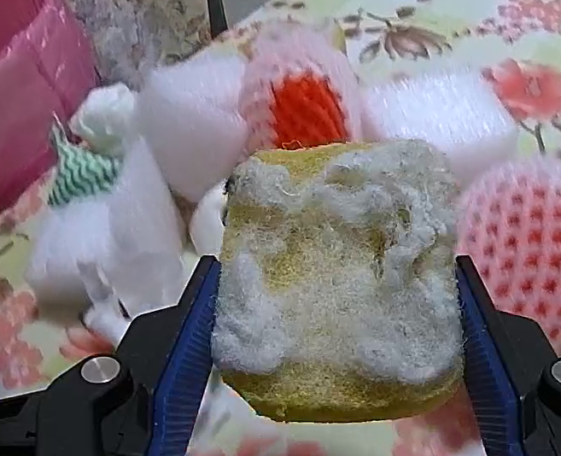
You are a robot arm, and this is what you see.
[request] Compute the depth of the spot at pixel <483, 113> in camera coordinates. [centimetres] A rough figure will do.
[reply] 24
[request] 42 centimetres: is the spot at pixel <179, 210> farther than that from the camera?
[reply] No.
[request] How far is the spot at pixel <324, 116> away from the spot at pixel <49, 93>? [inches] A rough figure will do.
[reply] 9
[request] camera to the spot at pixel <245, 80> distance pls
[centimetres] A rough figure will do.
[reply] 25
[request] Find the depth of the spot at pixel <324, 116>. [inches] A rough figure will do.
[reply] 9
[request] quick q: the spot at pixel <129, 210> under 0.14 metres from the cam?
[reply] No.
